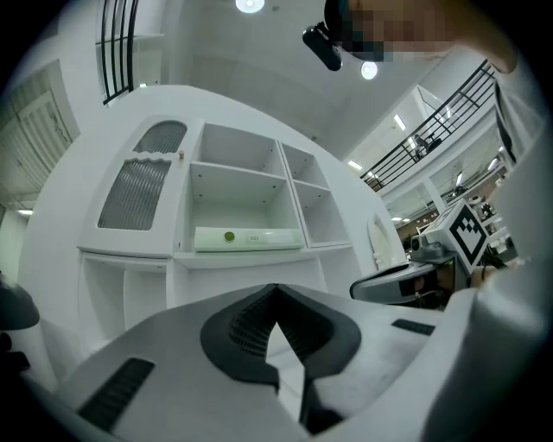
### Need the closer of the spot at (366, 193) and the spot at (303, 241) to the camera.
The spot at (303, 241)

### Need the closer of the spot at (388, 285) and the spot at (276, 111) to the camera.
The spot at (388, 285)

### Need the closer of the spot at (335, 240) and the spot at (375, 152) to the camera.
The spot at (335, 240)

### Work out how far the spot at (157, 246) is from the spot at (388, 285).
16.7 inches

### Depth of the spot at (157, 246) from the viewer?
9.4 inches

### From the spot at (375, 152), how far is the spot at (335, 240)?
211.1 inches

### Q: distance between the spot at (276, 111) and the spot at (303, 241)?
185.4 inches

